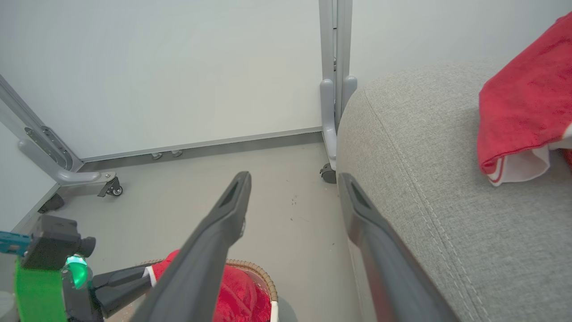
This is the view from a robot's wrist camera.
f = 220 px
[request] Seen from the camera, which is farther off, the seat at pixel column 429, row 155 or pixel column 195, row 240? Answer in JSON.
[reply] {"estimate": "seat at pixel column 429, row 155"}
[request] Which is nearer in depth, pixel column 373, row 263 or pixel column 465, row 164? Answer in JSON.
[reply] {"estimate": "pixel column 373, row 263"}
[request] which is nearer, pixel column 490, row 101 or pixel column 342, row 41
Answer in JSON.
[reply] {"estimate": "pixel column 490, row 101"}
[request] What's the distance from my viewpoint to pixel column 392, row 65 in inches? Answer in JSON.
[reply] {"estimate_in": 24.3}
